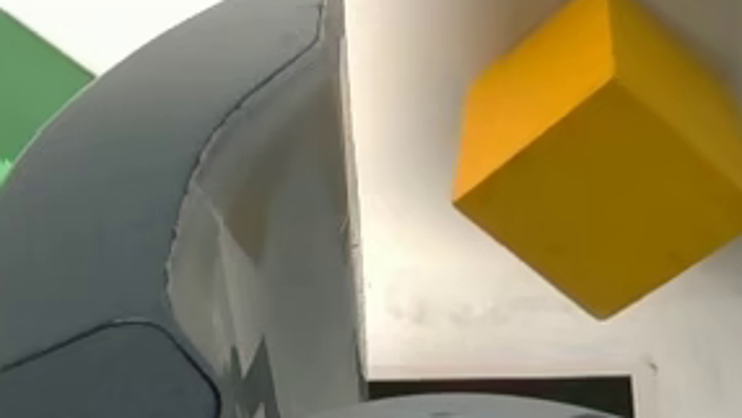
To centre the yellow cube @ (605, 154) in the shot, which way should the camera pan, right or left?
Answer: Right
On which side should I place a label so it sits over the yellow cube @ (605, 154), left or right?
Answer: Right
